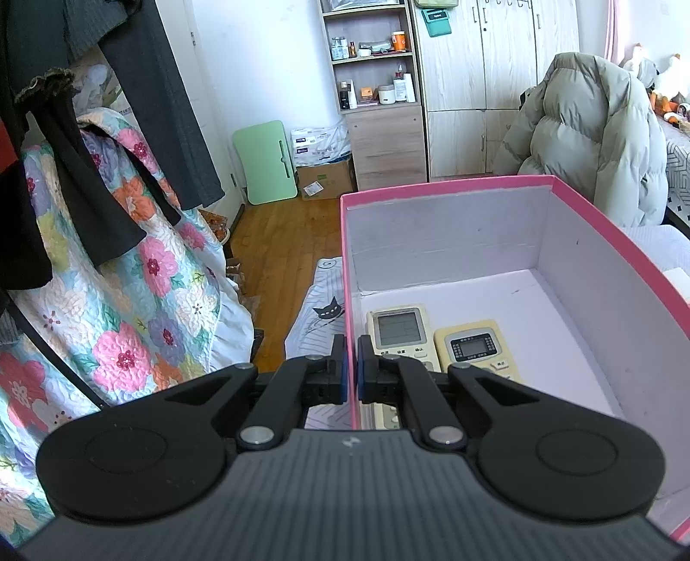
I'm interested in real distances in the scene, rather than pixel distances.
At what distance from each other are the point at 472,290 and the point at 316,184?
78.03 inches

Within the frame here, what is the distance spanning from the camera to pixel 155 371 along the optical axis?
62.7cm

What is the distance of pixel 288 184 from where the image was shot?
91.36 inches

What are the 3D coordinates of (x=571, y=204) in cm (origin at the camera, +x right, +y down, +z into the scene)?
(19.5, -5.7, 22.8)

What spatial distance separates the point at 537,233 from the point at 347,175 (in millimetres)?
1902

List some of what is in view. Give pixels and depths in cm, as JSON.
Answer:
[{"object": "yellowish remote", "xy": [472, 347], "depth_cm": 23.7}, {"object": "pink box", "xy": [449, 185], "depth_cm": 25.7}, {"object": "grey-screen remote", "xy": [399, 332], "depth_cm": 25.9}]

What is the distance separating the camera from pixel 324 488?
4.6 cm

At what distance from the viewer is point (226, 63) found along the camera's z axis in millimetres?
1742

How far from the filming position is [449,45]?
4.712ft

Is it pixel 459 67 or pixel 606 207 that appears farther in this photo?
pixel 459 67

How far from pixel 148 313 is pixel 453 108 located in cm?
183.9

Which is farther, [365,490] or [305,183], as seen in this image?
[305,183]

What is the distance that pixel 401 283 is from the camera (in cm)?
31.8

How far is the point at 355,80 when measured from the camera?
1.784 metres

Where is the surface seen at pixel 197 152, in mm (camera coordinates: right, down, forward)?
(-367, -284, 689)

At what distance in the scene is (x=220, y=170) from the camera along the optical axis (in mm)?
2006

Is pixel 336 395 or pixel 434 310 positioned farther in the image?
pixel 434 310

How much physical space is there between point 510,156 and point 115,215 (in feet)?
4.737
